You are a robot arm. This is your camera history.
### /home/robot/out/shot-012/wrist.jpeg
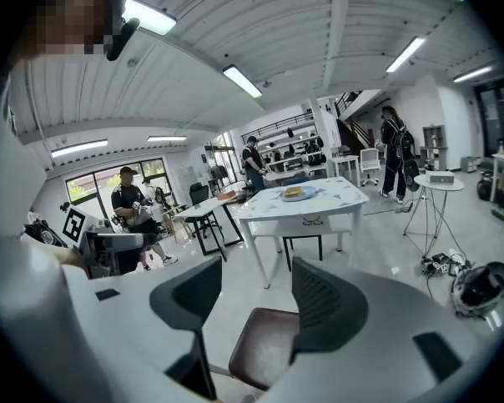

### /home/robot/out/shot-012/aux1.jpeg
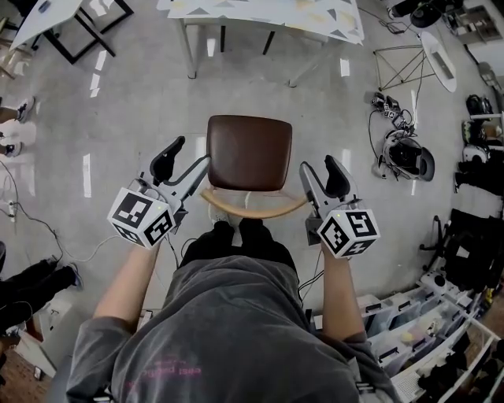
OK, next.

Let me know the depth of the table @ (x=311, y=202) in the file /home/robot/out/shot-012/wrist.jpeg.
Maybe 0.64m.
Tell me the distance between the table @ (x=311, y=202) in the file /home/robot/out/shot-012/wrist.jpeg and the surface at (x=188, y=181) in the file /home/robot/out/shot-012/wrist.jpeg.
Somewhere around 5.22m.
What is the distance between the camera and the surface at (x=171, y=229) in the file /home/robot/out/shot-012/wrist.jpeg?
Depth: 3.02m.
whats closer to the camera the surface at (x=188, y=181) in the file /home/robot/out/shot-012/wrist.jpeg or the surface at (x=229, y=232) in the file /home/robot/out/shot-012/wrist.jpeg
the surface at (x=229, y=232) in the file /home/robot/out/shot-012/wrist.jpeg
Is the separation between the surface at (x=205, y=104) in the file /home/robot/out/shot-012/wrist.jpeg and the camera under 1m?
no
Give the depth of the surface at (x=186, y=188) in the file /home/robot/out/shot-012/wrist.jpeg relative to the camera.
About 4.82m from the camera.
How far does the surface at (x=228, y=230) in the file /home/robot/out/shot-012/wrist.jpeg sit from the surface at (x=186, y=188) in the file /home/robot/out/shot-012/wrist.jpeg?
About 3.43m apart.
